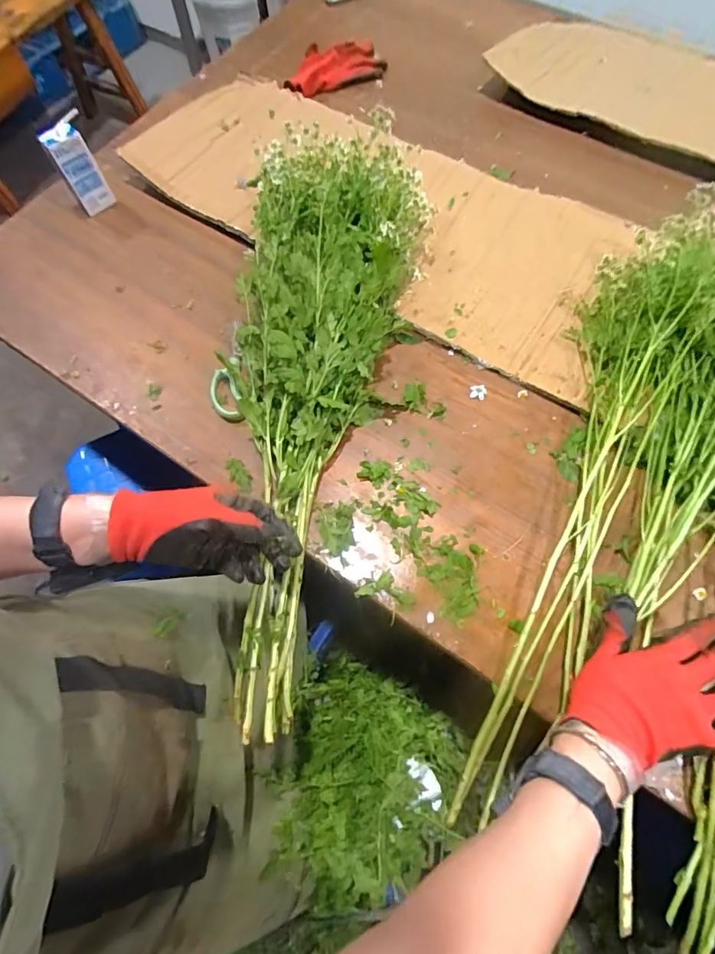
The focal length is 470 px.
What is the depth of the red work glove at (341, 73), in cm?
84.0
